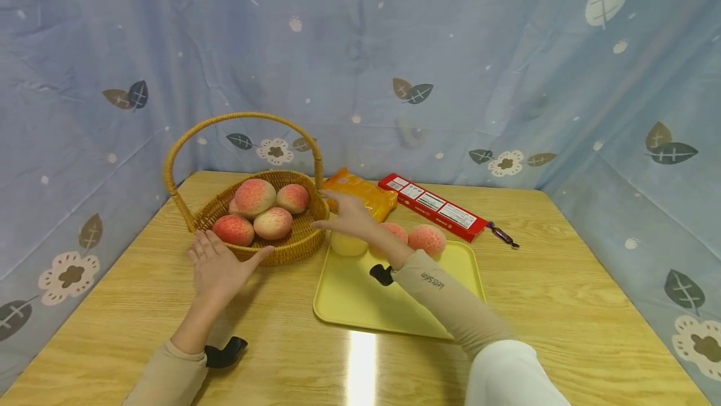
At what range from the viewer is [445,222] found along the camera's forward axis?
23.98 inches

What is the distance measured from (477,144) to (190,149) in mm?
724

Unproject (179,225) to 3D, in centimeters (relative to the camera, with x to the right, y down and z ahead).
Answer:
(-40.5, 5.5, 59.1)

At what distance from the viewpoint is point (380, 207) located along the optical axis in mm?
614

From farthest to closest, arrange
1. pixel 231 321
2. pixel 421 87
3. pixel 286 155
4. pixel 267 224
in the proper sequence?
pixel 286 155 > pixel 421 87 > pixel 267 224 > pixel 231 321

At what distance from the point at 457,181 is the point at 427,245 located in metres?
0.33

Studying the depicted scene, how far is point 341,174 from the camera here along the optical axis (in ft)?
2.35

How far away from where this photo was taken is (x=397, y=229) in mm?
518

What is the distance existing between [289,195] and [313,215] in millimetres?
79

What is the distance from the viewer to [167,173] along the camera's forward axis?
38.3 centimetres

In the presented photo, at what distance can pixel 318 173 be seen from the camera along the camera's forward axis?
0.52m

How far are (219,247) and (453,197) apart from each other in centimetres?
58.8

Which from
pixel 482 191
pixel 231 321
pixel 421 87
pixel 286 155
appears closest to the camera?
pixel 231 321

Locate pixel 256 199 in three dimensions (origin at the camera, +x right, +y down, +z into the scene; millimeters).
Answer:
(-189, -8, 483)

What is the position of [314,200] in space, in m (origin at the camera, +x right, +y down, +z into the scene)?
(-0.103, -0.007, 0.604)

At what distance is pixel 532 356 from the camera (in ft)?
0.93

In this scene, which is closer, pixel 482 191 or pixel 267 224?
pixel 267 224

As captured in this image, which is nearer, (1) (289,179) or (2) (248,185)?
(2) (248,185)

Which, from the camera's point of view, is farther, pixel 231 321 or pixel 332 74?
pixel 332 74

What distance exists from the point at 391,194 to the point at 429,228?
0.492 ft

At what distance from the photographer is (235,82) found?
1.872ft

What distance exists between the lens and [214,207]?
21.31 inches

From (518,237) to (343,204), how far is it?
44.8 centimetres
